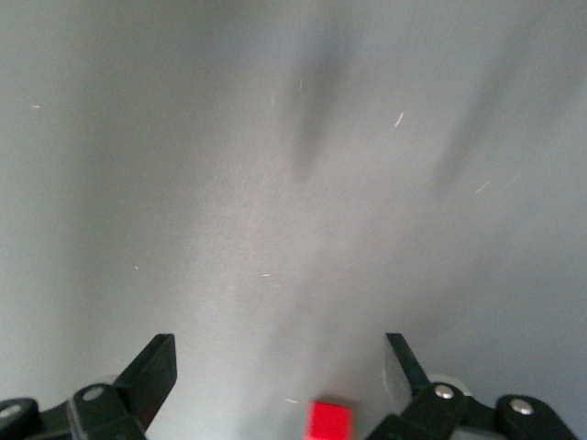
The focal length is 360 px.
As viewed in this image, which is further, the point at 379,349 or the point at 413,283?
the point at 379,349

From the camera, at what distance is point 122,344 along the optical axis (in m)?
0.32

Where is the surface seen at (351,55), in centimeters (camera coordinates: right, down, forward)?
(3.3, -9.7, 20.7)

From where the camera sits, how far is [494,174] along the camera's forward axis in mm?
223

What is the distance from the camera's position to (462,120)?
214 millimetres

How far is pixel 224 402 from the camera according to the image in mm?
330

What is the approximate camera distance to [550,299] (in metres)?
0.25

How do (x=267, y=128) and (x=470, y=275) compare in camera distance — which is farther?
(x=470, y=275)

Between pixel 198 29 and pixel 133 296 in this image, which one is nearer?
pixel 198 29

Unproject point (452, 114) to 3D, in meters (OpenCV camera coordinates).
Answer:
(0.095, -0.065, 0.213)

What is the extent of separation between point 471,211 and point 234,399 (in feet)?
0.86

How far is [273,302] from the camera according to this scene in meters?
0.28

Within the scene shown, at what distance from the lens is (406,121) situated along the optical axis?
0.714 ft

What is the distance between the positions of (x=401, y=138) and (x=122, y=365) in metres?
0.31

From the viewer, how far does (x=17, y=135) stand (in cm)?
25.0

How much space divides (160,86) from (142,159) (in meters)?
0.05

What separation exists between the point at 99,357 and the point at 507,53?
39.6cm
